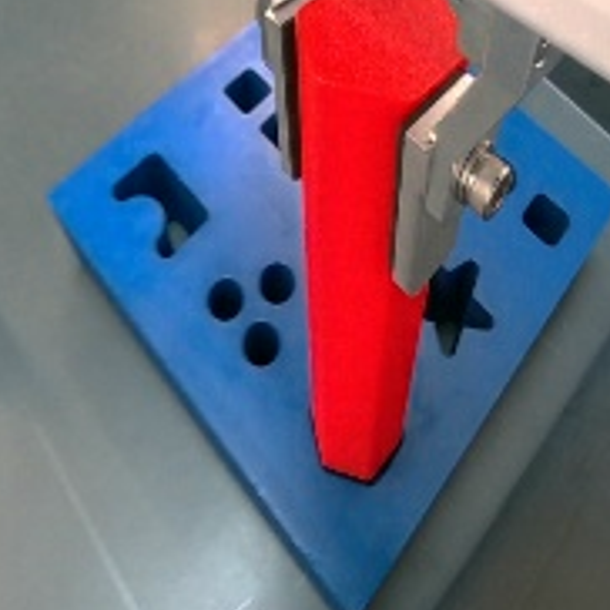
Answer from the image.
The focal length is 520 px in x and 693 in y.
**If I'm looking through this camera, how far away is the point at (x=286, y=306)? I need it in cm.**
~26.1cm

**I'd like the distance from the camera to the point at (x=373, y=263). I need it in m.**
~0.142m

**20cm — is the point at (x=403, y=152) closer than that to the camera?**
yep

